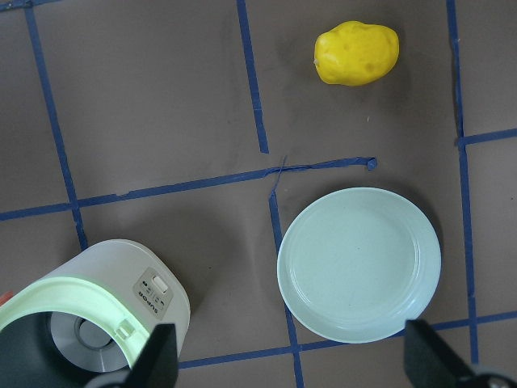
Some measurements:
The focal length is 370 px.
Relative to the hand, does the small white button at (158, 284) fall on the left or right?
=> Left.
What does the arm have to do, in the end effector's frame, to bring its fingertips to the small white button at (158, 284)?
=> 122 mm left, 60 mm down, 237 mm forward.
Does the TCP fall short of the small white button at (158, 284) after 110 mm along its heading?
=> Yes.
